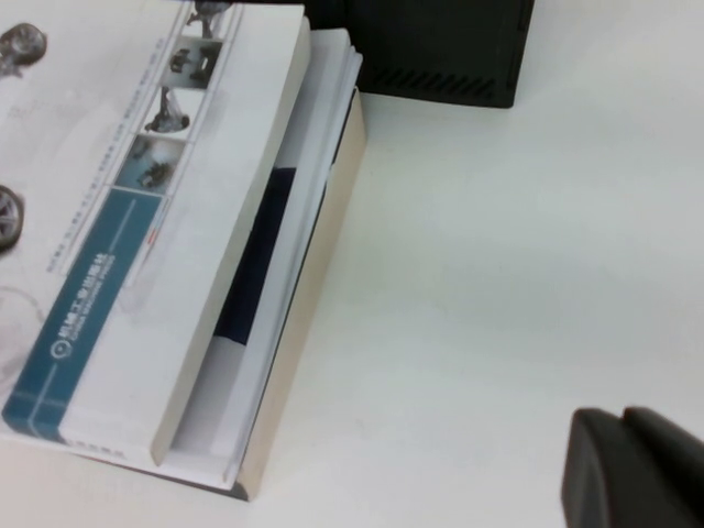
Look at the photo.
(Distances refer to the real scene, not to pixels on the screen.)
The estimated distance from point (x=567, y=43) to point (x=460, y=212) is 125 mm.
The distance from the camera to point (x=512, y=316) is 305 mm.
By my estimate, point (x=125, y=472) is 287 mm from the camera.
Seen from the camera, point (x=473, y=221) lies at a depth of 328 mm.
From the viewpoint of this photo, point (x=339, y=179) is 315 mm away.
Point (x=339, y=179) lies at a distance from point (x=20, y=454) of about 187 mm.
